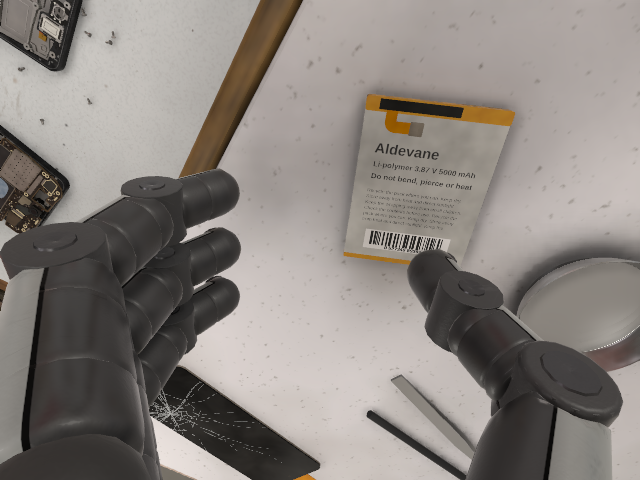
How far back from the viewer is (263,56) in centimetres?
15.5

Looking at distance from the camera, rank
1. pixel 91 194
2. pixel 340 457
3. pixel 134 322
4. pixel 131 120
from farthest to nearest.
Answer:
pixel 340 457 > pixel 91 194 > pixel 131 120 > pixel 134 322

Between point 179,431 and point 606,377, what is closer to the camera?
point 606,377

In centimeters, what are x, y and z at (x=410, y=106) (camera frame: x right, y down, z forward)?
(4.0, -5.9, 15.5)

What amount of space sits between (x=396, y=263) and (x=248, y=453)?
0.232m

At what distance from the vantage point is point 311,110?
0.541ft

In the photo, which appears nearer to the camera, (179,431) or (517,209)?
(517,209)

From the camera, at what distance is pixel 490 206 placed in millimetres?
179

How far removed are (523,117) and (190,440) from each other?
0.344 metres

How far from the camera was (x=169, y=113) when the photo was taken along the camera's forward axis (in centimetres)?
24.2

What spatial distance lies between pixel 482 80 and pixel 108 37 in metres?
0.223

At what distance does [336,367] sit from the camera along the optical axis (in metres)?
0.249

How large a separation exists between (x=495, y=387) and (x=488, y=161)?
0.109 meters

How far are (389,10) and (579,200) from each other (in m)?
0.127

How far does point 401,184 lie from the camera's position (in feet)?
0.569

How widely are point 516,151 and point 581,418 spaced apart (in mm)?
125

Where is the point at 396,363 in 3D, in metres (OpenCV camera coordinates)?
(0.052, 0.084, 0.241)

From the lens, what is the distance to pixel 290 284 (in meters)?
0.217

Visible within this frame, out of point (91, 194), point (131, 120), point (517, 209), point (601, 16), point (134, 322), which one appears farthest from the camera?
point (91, 194)

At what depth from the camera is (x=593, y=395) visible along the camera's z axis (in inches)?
3.06

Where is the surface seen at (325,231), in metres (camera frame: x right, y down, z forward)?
(0.003, -0.005, 0.196)

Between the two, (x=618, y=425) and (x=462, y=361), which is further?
(x=618, y=425)

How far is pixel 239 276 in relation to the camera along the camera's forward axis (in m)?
0.218
